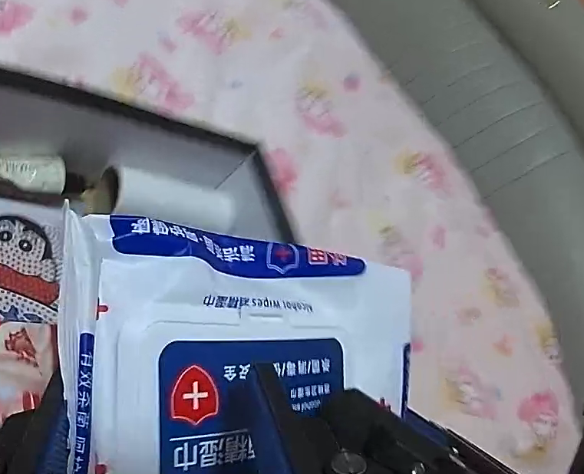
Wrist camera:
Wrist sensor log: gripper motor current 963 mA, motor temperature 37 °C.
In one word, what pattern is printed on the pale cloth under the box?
Floral

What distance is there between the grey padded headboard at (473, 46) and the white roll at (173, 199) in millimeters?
768

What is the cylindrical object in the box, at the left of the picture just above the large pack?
a white roll

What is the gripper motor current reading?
963 mA

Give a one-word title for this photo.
Wipes

